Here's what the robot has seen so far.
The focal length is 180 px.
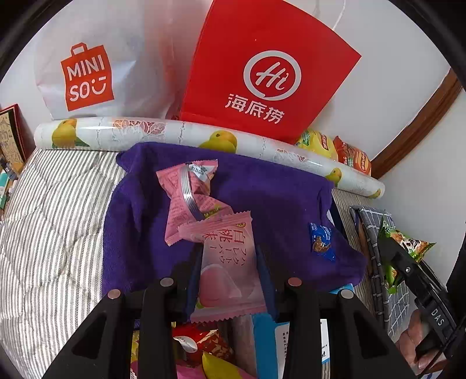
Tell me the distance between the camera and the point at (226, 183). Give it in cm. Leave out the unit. 27
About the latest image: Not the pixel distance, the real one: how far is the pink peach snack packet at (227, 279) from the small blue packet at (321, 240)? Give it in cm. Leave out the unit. 22
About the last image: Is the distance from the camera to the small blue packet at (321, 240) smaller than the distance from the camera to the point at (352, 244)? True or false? True.
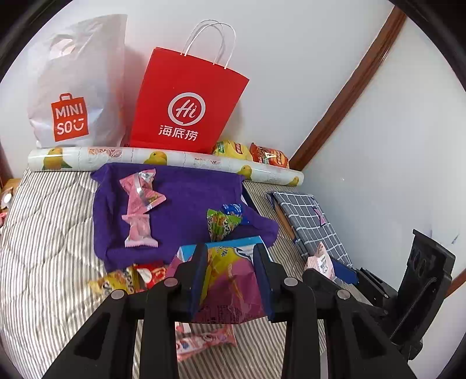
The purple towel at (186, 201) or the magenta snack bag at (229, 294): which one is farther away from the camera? purple towel
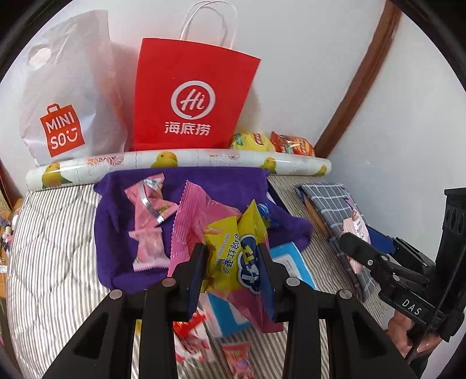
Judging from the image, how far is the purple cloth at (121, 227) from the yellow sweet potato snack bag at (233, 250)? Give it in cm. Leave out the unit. 22
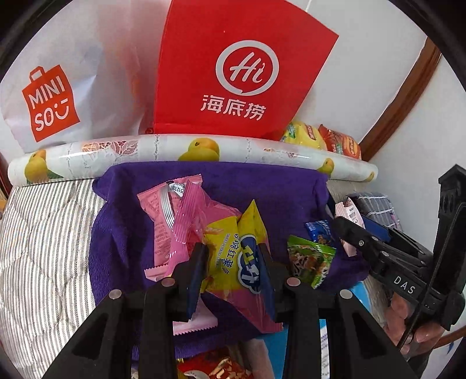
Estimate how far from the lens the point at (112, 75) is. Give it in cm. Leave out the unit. 13
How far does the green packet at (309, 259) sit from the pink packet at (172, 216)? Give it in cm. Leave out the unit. 15
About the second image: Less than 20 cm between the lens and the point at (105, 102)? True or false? False.
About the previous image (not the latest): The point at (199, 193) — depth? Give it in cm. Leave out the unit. 15
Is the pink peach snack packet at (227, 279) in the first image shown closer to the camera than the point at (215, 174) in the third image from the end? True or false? True.
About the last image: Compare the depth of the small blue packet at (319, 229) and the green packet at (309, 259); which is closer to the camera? green packet
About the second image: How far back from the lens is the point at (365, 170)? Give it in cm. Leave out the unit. 54
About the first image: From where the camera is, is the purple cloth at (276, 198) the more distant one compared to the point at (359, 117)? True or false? False.
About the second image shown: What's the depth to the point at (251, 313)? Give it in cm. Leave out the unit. 10
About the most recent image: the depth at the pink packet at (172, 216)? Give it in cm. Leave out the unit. 15
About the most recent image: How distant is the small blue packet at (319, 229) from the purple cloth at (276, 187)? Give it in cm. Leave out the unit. 10
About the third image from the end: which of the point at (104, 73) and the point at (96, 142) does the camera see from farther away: point at (96, 142)
